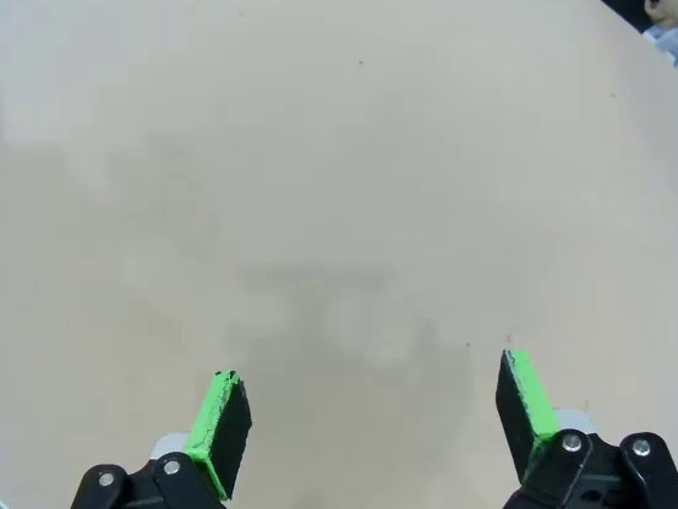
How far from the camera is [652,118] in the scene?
293 mm

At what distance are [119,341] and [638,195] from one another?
36.9cm

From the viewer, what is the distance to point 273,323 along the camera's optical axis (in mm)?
242

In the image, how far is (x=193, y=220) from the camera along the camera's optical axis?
0.800 ft

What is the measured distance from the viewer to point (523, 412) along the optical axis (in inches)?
4.01

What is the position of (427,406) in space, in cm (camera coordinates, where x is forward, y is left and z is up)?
(24.5, -5.2, -8.8)

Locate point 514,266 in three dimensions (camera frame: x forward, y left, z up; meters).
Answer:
(0.261, -0.109, -0.007)

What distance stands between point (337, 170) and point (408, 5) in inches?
5.42

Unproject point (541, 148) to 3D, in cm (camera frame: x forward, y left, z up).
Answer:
(27.4, -13.7, 7.2)

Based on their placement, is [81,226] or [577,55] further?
[577,55]

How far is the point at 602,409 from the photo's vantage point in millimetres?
257

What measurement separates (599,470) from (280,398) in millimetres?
186

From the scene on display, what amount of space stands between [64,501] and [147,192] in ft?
0.68

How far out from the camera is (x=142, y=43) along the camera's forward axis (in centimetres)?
25.3

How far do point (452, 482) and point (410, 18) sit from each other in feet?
1.00

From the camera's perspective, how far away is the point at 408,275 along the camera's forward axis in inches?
9.97

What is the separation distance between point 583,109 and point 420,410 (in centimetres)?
24.3

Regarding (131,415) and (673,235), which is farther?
(673,235)

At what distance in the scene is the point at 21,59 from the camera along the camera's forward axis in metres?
0.24

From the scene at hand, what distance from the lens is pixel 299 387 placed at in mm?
239
